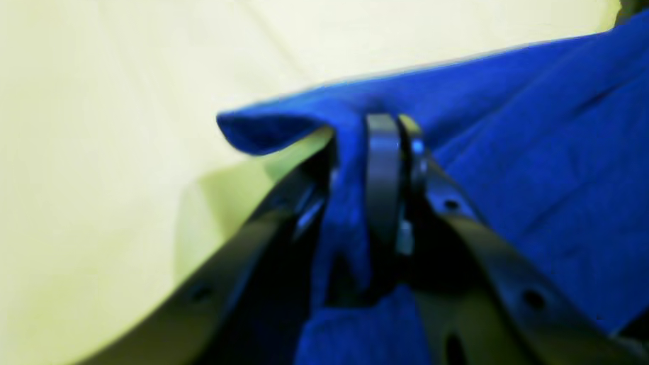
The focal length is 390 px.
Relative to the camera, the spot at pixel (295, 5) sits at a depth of 0.24 m.
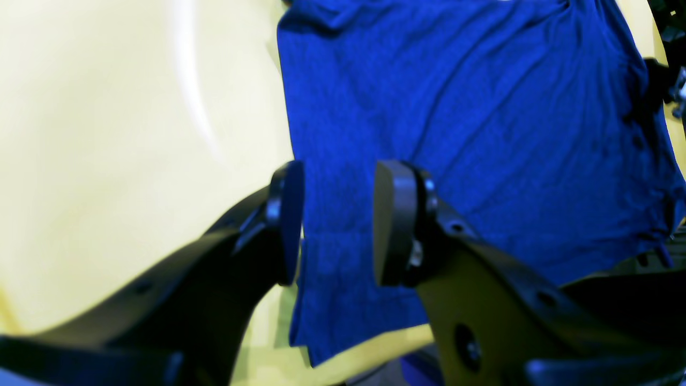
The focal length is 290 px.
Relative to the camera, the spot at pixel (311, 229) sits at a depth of 0.22 m.
